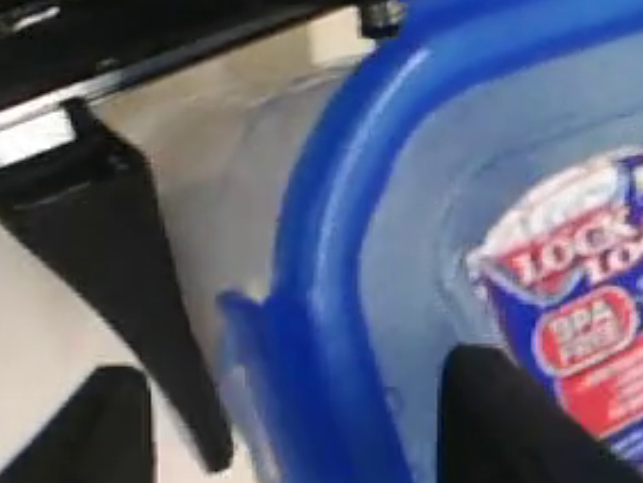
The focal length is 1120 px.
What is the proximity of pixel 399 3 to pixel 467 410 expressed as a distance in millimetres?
51

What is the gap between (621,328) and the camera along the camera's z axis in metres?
0.144

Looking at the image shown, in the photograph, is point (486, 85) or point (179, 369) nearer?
point (486, 85)

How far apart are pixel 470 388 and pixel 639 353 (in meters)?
0.046

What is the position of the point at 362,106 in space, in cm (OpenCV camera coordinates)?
(0.5, -1.5, 12.7)

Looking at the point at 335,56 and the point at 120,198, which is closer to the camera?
the point at 120,198

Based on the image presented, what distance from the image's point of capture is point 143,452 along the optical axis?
105mm

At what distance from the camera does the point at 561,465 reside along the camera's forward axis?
9.2 centimetres

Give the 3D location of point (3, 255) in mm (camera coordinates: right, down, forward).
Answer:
(-79, 3, 276)

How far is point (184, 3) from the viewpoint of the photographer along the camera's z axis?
0.527 feet

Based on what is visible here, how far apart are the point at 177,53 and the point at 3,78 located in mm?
25

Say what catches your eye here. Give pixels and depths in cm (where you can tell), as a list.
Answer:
- clear container [248,188]
- blue lid [596,294]: 14.2 cm

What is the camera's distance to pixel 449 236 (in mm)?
134

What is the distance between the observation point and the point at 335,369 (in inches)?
5.03

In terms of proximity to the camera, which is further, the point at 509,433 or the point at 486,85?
the point at 486,85

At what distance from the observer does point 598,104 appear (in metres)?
0.141

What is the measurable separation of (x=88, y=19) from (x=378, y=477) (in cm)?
7.9

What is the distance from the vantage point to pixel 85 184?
0.159 meters
